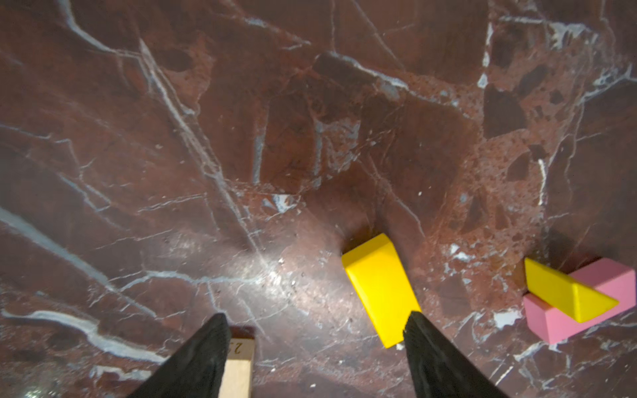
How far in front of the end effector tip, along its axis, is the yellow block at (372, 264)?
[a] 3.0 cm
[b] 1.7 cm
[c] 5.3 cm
a

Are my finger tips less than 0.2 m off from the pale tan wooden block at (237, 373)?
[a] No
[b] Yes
b

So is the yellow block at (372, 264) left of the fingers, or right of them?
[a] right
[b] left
a

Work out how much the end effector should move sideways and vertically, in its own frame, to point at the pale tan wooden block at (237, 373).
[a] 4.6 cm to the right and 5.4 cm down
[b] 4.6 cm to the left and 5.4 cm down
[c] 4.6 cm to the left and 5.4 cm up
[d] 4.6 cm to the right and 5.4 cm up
b

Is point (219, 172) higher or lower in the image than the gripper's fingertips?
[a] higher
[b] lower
a

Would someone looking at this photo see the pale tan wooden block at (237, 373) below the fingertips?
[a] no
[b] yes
b

